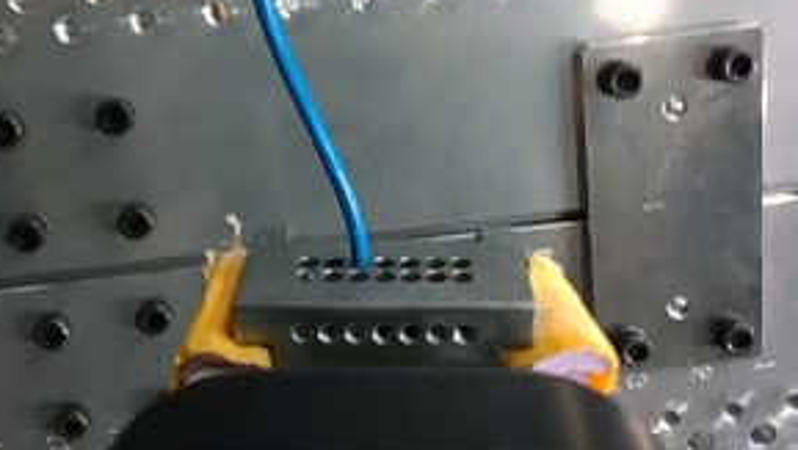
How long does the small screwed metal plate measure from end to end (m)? 0.100 m
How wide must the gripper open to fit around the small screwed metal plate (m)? 0.051 m
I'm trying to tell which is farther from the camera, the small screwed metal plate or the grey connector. The small screwed metal plate
